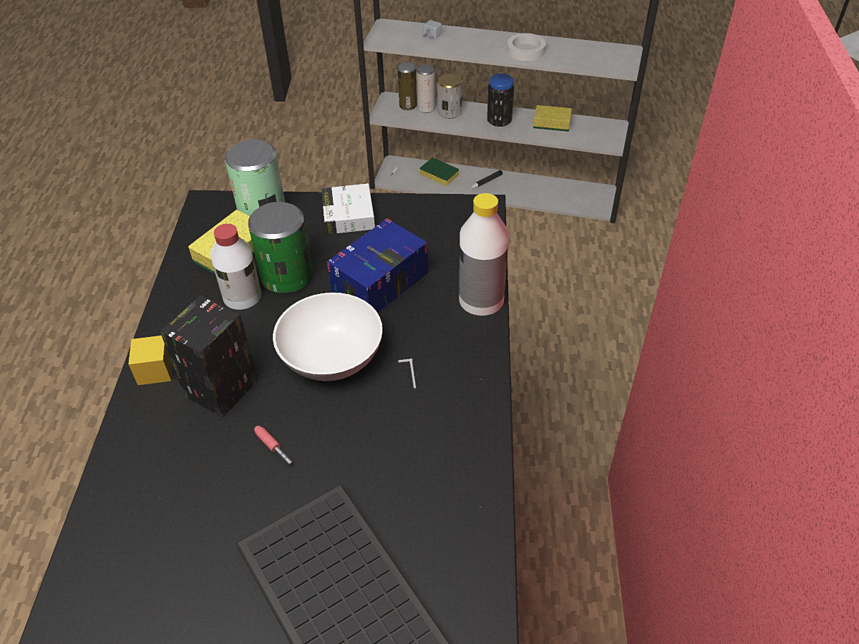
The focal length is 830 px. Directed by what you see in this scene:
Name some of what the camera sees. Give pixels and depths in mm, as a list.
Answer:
- bowl (328,335): 1098 mm
- box (379,265): 1108 mm

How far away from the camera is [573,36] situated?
325.3 centimetres

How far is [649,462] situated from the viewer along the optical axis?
1.491 meters

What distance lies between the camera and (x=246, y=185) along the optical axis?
1196 mm

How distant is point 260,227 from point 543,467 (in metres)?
1.079

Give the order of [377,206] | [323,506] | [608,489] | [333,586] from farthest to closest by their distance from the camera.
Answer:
[608,489]
[377,206]
[323,506]
[333,586]

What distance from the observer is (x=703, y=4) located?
3.412m

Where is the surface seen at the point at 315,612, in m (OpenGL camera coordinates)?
(-0.115, -0.292, -0.833)

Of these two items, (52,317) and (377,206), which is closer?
(377,206)

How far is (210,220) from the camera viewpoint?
1.267m

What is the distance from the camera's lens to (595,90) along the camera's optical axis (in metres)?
2.995

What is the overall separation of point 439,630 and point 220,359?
391mm

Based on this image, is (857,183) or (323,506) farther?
(323,506)

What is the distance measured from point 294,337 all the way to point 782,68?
0.658m

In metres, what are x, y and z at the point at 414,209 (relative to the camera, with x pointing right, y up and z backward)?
(-0.024, 0.174, -1.277)

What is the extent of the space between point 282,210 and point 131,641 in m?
0.555

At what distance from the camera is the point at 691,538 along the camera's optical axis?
1.211 m

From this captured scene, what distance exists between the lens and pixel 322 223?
1258mm
